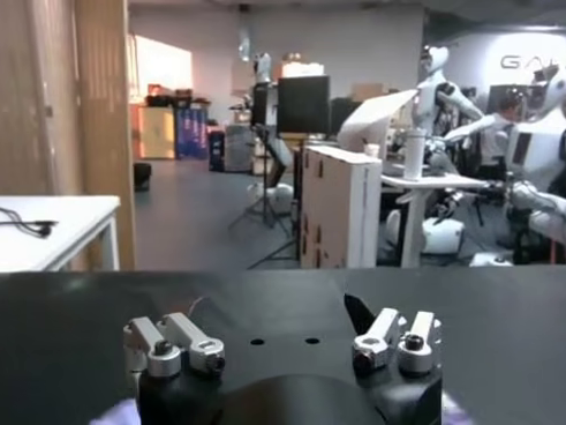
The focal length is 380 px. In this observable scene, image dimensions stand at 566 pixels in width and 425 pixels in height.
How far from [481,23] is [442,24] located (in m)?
0.59

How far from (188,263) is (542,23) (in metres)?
6.54

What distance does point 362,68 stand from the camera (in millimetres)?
6254

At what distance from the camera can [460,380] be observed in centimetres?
38.7

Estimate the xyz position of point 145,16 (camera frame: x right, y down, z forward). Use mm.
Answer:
(-2236, -3172, 6007)

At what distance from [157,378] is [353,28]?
675.1 centimetres

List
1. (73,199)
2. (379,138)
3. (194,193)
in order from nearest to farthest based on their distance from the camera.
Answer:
(73,199) < (379,138) < (194,193)

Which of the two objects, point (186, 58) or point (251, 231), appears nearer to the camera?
point (251, 231)

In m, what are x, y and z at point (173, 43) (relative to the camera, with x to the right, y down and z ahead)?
(-1.800, -2.761, 6.090)

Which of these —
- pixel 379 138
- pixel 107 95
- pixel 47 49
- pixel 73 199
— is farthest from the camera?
pixel 379 138

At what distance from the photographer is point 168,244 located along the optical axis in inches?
124.24

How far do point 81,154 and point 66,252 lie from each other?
1.58 m

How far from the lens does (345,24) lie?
607.6cm

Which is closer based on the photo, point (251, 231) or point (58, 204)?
point (58, 204)

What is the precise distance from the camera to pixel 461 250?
3.14 metres

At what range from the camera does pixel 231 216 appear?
3.99 metres

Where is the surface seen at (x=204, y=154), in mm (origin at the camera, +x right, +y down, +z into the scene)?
(-1409, -1036, 6697)

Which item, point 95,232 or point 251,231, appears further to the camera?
point 251,231

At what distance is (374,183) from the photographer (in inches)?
53.79

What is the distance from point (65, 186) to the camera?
1866 mm

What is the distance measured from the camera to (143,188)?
203.27 inches

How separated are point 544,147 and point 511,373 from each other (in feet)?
6.02

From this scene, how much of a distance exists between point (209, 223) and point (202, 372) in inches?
144.65
